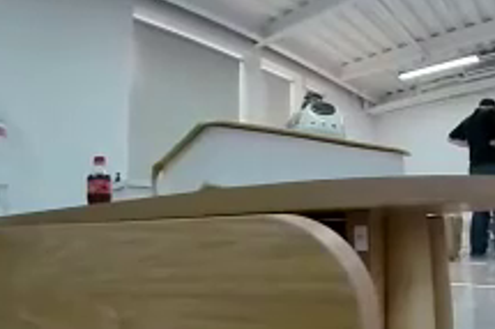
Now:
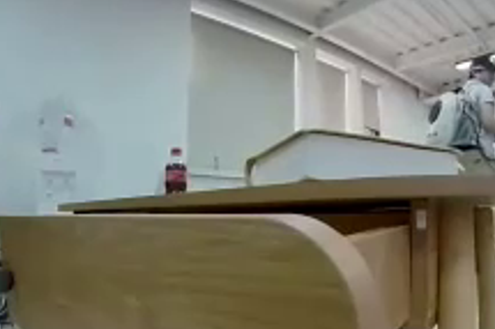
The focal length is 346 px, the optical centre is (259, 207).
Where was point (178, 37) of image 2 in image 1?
[119, 44]
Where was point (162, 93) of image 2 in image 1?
[101, 101]
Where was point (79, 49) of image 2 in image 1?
[14, 54]
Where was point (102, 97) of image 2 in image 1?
[37, 105]
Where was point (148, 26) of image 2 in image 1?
[88, 31]
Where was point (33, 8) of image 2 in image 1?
out of view
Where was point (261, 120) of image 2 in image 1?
hidden
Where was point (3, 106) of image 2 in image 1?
out of view
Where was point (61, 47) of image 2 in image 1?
out of view
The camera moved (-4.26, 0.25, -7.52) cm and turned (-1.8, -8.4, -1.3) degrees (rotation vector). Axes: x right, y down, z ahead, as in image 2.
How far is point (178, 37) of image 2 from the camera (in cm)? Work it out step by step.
Same point in image 1: (119, 44)
Lens distortion: too large to triangulate
Depth by eye ≈ 308.0 cm
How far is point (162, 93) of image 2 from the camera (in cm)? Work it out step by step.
Same point in image 1: (101, 101)
Lens distortion: too large to triangulate
Depth by eye ≈ 295.8 cm
